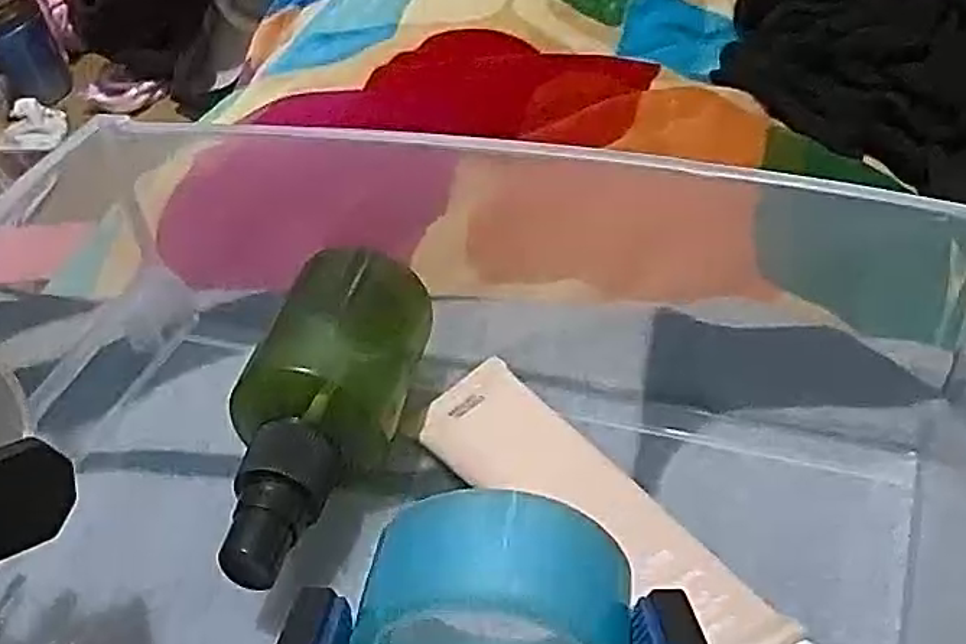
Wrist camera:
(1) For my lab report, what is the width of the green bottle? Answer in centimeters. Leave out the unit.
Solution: 4.0
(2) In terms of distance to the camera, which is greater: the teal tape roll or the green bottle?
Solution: green bottle
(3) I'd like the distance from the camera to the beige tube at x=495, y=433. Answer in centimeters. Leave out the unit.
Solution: 22.5
